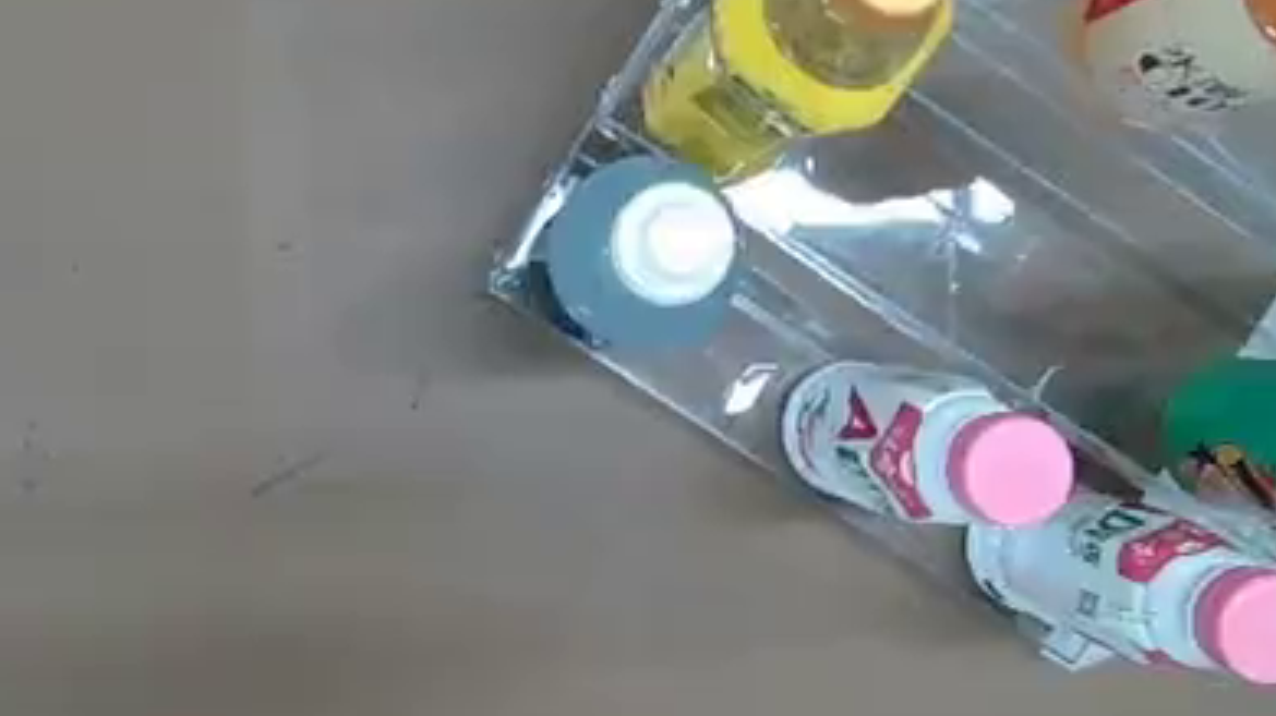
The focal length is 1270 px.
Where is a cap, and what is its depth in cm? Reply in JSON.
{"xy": [1009, 462], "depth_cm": 43.6}
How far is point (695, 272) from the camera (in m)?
0.408
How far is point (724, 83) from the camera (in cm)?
40.0
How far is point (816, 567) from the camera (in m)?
0.641
